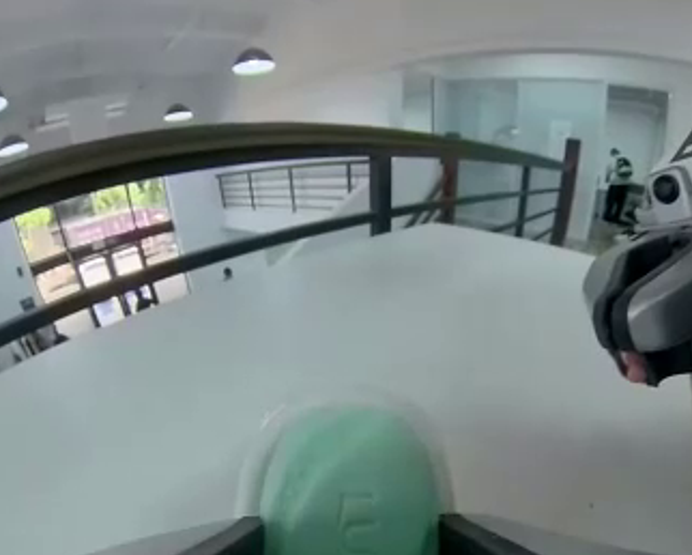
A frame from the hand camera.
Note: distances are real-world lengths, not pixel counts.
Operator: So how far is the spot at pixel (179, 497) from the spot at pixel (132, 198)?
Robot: Looks like 771.6 cm.
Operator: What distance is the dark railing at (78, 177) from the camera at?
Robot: Looks like 46.5 cm.
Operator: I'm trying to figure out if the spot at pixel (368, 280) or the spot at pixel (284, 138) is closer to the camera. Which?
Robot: The spot at pixel (368, 280) sits closer.
